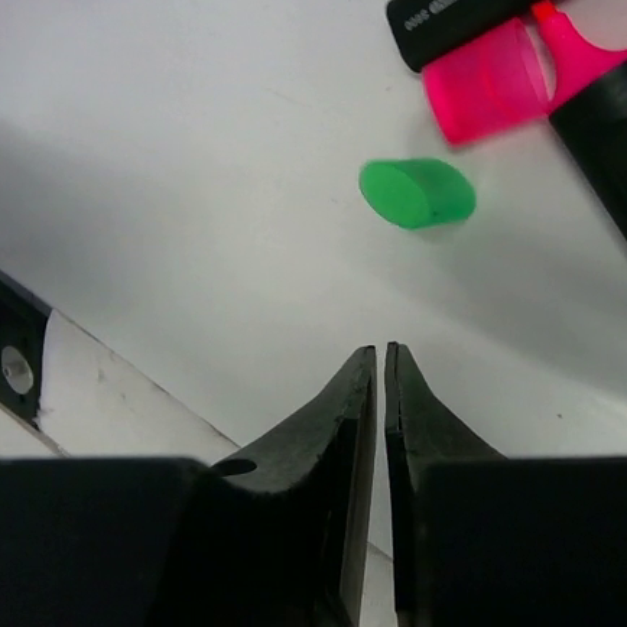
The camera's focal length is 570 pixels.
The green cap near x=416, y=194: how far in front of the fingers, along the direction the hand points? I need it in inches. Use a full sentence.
Only counting the approach direction, the green cap near x=416, y=194 is forward of the fingertip plane by 1.4in.
